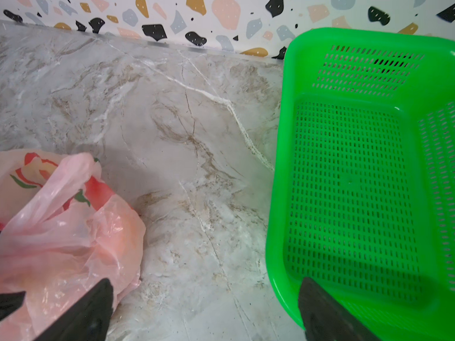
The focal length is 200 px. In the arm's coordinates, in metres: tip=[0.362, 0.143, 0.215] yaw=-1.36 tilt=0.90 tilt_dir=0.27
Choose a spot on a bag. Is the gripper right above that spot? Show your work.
Bag: at (70, 241)
Where the gripper would land: (216, 279)
Error right in the image ≈ -0.151 m
Error up in the image ≈ 0.033 m
Image right, in the arm's axes = (cos(yaw), sin(yaw)) = (cos(-1.36), sin(-1.36)) = (0.209, -0.978)
Image up, in the arm's axes = (-sin(yaw), cos(yaw)) = (0.978, 0.209)
Move = error right × image right + error up × image up = -0.151 × (0.209, -0.978) + 0.033 × (0.978, 0.209) = (0.001, 0.155) m
Goal = tip + move = (0.362, 0.143) + (0.001, 0.155) = (0.363, 0.298) m
Distance to move = √(0.001² + 0.155²) = 0.155 m
Lined up (within 0.02 m)? 0.155 ≥ 0.02, so no
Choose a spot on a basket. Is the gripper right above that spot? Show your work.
Basket: at (380, 225)
Where the gripper would land: (216, 279)
Error right in the image ≈ 0.234 m
Error up in the image ≈ 0.067 m
Image right, in the arm's axes = (cos(yaw), sin(yaw)) = (cos(-1.36), sin(-1.36)) = (0.209, -0.978)
Image up, in the arm's axes = (-sin(yaw), cos(yaw)) = (0.978, 0.209)
Move = error right × image right + error up × image up = 0.234 × (0.209, -0.978) + 0.067 × (0.978, 0.209) = (0.114, -0.215) m
Goal = tip + move = (0.362, 0.143) + (0.114, -0.215) = (0.476, -0.072) m
Distance to move = √(0.114² + (-0.215)²) = 0.243 m
Lined up (within 0.02 m)? 0.243 ≥ 0.02, so no
